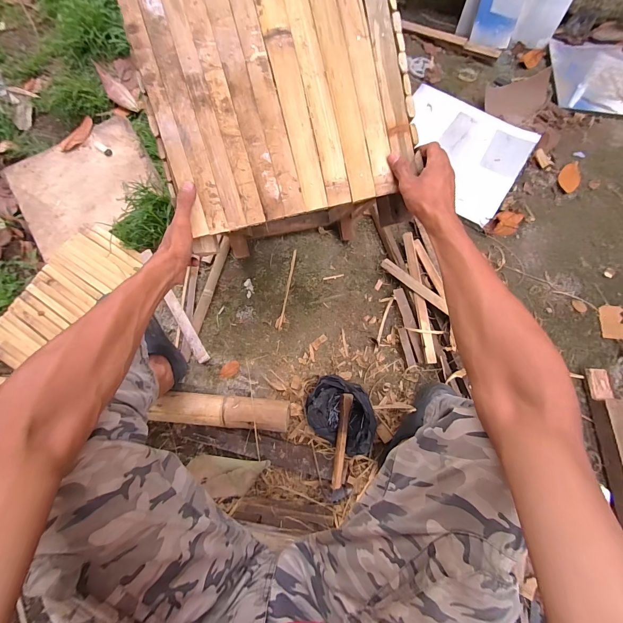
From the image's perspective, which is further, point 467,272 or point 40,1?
point 40,1

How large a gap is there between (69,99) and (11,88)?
294 mm

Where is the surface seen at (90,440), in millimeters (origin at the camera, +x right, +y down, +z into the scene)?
(-231, 135, 316)

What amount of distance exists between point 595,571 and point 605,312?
0.95 meters

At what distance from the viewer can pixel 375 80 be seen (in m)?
0.44

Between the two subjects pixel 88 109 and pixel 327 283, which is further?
pixel 88 109

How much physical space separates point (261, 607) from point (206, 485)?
468mm

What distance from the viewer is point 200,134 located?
429 mm

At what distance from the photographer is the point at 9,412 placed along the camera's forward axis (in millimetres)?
238

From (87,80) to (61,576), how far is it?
1.52m

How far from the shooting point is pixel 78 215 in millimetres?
1017

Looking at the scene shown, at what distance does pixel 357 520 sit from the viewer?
0.42 metres

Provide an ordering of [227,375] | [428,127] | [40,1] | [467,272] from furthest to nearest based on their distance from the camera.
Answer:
[40,1] → [428,127] → [227,375] → [467,272]

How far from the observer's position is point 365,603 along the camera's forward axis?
0.34m

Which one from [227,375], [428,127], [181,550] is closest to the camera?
[181,550]

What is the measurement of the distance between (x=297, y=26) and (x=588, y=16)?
1.40m

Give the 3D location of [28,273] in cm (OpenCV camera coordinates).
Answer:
(-91.1, -12.4, 97.3)

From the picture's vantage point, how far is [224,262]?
0.91 metres

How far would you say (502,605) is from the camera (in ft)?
0.96

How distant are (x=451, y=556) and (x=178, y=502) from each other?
33.5 cm

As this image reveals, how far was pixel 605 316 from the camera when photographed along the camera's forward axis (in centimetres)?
84.9

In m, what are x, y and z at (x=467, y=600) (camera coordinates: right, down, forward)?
(0.155, 0.286, 0.299)

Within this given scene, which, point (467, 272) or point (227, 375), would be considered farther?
point (227, 375)
